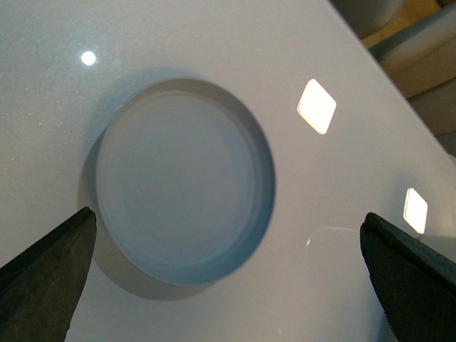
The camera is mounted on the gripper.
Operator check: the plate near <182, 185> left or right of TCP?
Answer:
Left
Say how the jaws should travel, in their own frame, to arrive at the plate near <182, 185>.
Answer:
0.9 inches to the left, 4.8 inches down, 7.5 inches forward
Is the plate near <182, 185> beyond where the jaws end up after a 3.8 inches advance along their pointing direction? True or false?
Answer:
True
